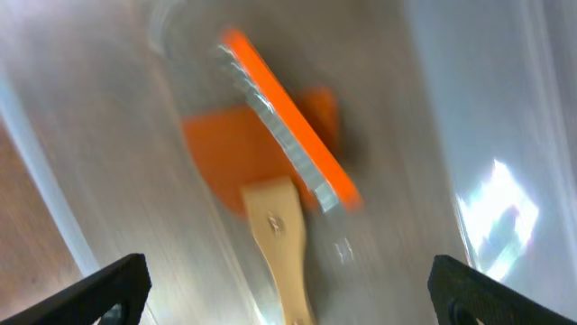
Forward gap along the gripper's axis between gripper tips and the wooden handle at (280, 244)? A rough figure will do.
8cm
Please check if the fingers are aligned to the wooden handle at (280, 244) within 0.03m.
nope
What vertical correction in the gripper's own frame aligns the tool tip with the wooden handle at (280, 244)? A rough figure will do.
6cm down
